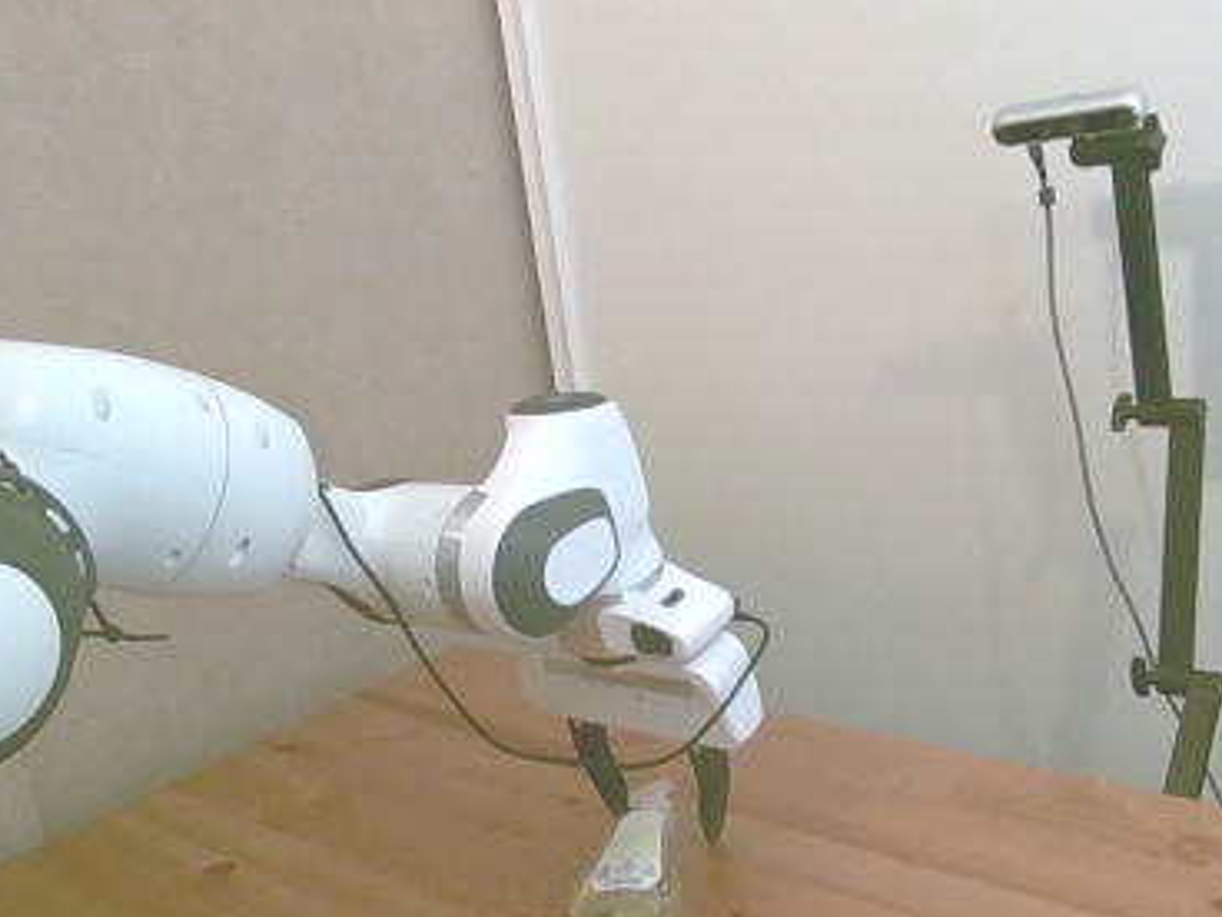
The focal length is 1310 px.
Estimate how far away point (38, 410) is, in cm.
53.3
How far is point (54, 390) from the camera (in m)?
0.542
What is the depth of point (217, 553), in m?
0.602
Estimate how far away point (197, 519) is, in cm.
58.6
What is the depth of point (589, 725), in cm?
98.4
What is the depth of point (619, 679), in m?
0.934
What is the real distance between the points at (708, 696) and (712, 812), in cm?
11.8
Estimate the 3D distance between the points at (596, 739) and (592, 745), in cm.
0.9
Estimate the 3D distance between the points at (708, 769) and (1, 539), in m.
0.562
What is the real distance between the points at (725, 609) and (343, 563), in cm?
25.5
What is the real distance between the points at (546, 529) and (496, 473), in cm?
6.1
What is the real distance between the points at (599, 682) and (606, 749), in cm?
7.5
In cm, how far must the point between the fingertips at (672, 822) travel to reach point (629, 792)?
4.4
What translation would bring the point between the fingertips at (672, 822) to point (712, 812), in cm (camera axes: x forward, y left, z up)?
-5.0, -2.8, 1.9
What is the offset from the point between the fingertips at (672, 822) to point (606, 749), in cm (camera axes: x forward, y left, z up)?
-0.4, 5.1, 5.6
